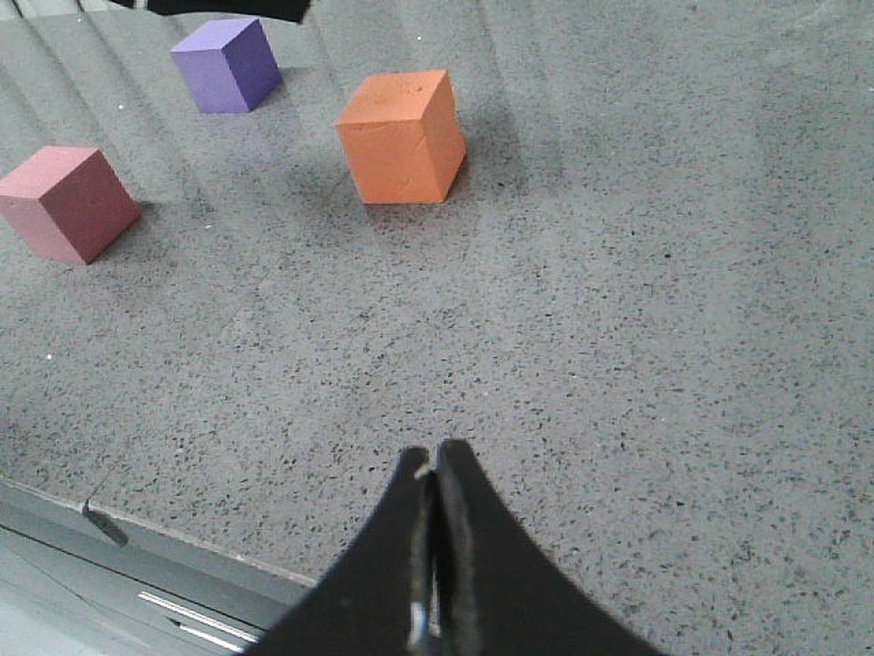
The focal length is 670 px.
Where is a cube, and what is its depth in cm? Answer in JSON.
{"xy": [402, 140], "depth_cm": 41.6}
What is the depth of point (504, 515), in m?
0.09
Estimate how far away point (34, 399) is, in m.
0.40
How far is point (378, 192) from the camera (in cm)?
45.3
